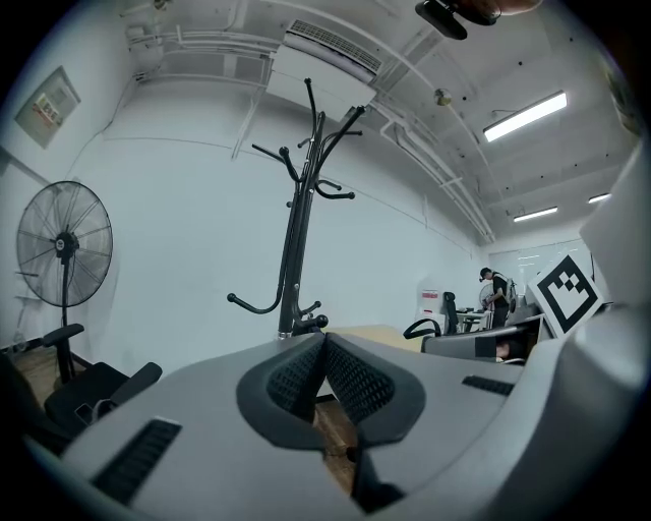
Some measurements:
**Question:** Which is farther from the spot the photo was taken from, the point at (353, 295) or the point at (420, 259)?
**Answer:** point at (420, 259)

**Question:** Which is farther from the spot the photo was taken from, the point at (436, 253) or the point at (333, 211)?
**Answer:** point at (436, 253)

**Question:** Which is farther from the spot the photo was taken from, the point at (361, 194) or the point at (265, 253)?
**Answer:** point at (361, 194)

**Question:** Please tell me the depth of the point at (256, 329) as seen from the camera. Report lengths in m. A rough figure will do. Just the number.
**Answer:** 1.1

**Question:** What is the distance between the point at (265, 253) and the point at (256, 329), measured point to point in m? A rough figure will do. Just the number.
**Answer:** 0.6

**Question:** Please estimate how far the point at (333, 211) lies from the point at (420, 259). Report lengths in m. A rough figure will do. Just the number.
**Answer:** 1.6

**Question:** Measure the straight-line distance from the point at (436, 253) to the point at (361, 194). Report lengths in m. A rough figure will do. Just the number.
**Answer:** 1.9

